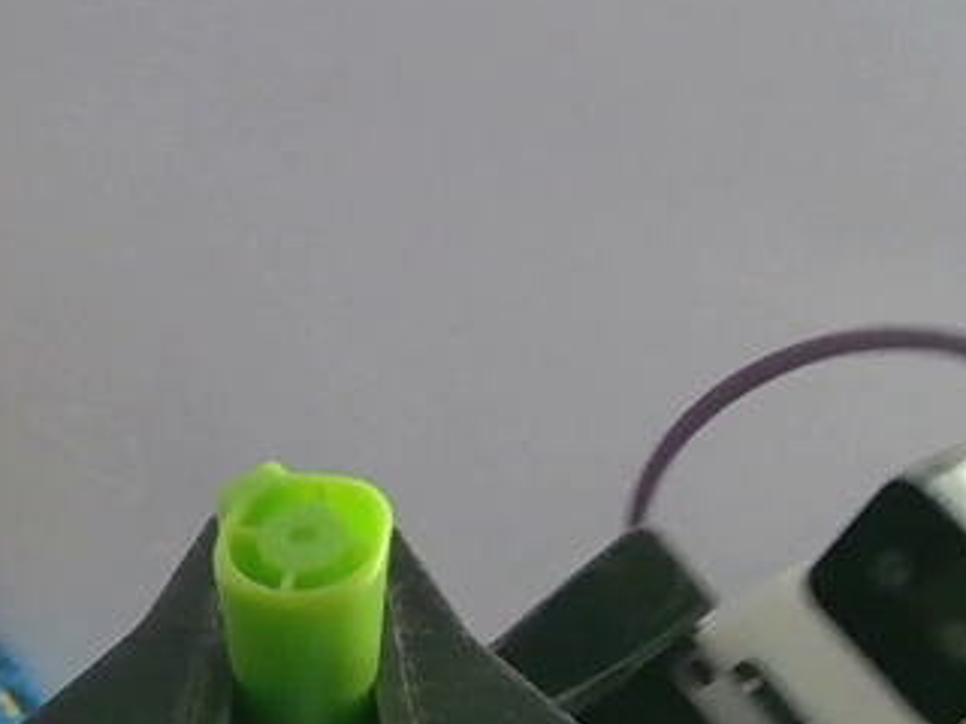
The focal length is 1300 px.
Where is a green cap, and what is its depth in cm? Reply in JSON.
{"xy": [306, 520], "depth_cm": 8.9}
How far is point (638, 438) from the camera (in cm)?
82.0
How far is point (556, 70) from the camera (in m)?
0.807
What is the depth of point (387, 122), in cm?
83.1
